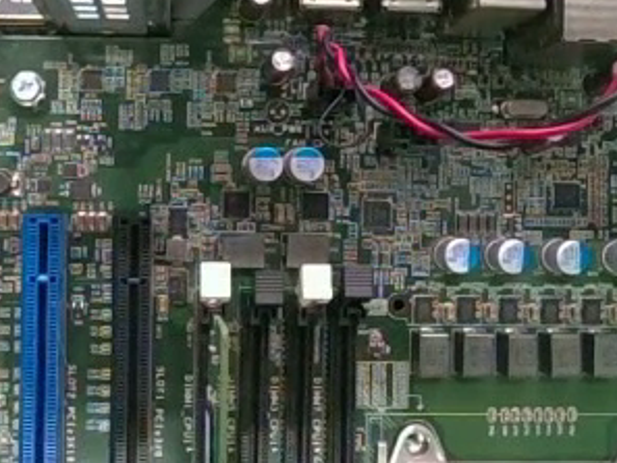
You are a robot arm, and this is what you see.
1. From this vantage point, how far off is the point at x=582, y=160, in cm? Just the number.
20.9
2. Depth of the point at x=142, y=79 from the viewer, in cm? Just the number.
19.0
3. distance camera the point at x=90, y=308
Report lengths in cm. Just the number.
18.8
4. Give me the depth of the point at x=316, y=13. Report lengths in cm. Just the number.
18.7
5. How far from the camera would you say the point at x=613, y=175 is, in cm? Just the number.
21.1
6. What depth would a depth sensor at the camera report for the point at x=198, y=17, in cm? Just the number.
19.2
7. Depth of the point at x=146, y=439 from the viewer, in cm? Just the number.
18.9
